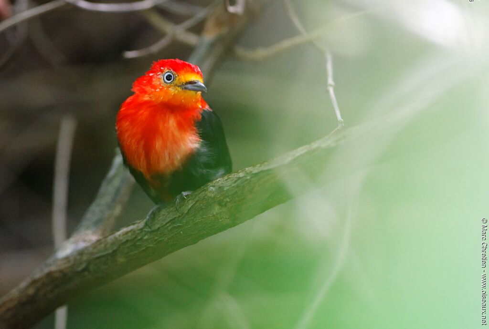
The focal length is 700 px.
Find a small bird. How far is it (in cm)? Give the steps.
Pixel: (171, 132)
Opposite edges: (160, 60), (181, 194)
Size in the image = sqrt((181 - 160)^2 + (194 - 60)^2) = 136 px
Real size ≈ 6.8 cm
Depth = focal length * real size / size in the image = 700 * 6.8 / 136 = 35.0 cm
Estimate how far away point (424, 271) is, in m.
0.282
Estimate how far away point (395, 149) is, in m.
0.293
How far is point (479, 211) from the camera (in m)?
0.285
